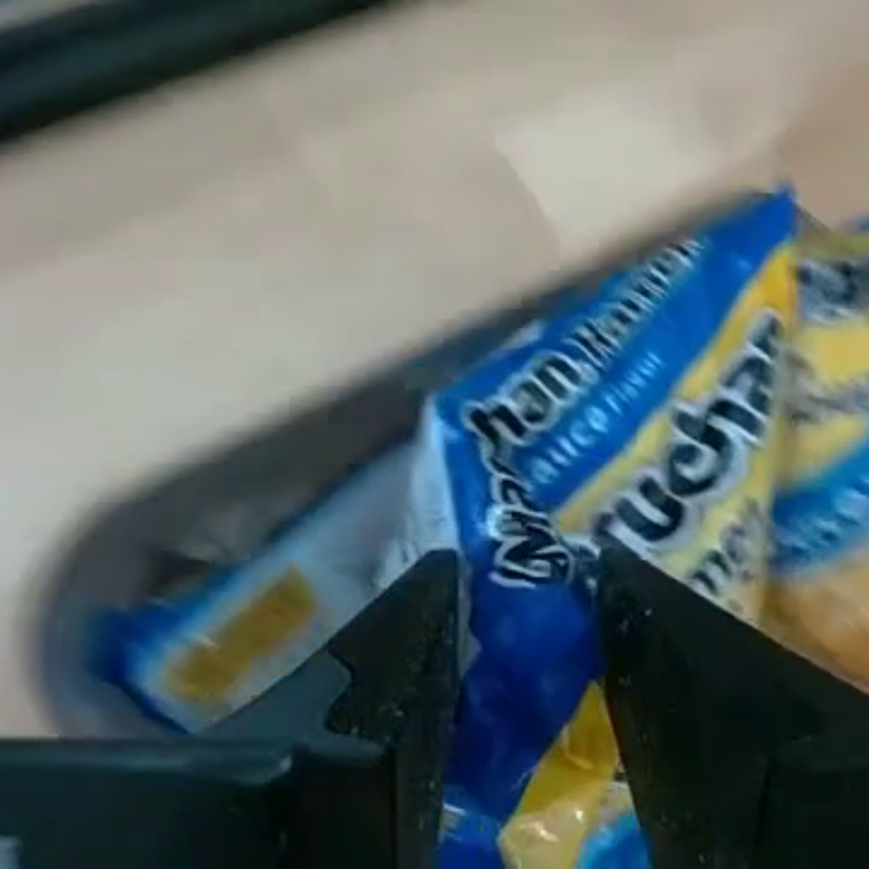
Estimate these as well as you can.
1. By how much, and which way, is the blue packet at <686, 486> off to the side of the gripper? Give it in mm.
Something like 28 millimeters to the right.
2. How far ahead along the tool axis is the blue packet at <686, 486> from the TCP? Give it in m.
That'd be 0.020 meters.
